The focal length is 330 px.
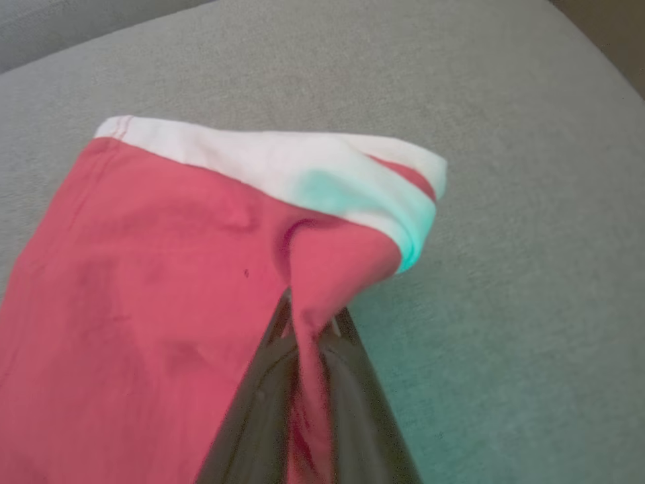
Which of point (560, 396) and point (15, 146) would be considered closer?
point (560, 396)

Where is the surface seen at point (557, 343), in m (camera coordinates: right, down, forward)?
(0.099, 0.043, 0.139)

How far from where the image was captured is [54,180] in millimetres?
190

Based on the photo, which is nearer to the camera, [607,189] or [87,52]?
[607,189]

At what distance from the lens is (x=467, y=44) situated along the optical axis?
0.721 feet

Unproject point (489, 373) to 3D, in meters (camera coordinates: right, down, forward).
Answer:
(0.069, 0.054, 0.135)

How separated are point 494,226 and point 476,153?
43 millimetres

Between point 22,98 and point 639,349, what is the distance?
0.40 m

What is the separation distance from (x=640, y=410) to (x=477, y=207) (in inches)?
4.18

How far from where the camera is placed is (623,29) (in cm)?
41.1

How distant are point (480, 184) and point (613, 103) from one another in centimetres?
10.3

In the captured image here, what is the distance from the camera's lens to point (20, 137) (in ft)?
0.70

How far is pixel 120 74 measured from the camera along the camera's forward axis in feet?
0.77

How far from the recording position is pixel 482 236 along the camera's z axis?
0.16 meters

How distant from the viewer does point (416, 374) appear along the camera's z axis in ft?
0.45

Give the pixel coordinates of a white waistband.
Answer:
(279,158)

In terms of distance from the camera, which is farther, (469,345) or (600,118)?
(600,118)

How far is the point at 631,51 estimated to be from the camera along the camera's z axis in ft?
1.34
